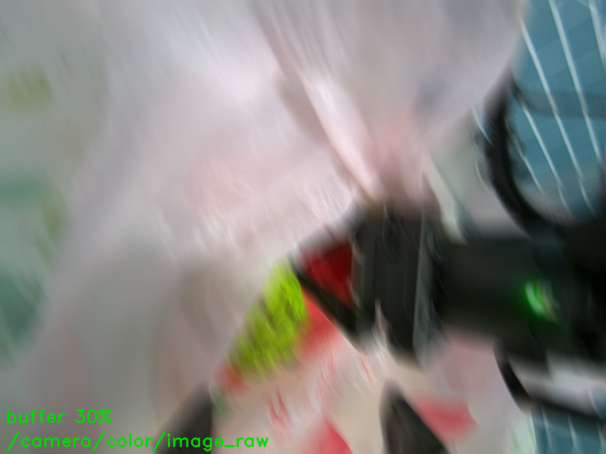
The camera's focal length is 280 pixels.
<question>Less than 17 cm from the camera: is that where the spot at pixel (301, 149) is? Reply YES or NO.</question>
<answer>YES.</answer>
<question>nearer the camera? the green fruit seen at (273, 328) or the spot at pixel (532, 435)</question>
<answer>The green fruit seen at (273, 328).</answer>
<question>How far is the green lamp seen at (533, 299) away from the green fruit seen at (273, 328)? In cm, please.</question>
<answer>11.3 cm.</answer>
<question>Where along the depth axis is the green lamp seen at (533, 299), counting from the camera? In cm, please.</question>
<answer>9.1 cm.</answer>
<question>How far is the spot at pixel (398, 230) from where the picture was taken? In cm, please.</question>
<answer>11.2 cm.</answer>
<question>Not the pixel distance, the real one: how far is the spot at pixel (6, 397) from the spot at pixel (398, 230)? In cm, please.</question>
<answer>17.9 cm.</answer>
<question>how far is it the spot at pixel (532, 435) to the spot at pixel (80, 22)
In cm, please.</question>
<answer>84.4 cm.</answer>
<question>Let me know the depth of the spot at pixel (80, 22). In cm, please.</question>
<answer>18.4 cm.</answer>
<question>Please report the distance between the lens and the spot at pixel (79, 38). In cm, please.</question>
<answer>18.1 cm.</answer>
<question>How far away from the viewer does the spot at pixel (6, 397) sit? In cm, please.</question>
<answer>11.7 cm.</answer>
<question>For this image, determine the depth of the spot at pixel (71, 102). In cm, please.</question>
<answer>16.8 cm.</answer>
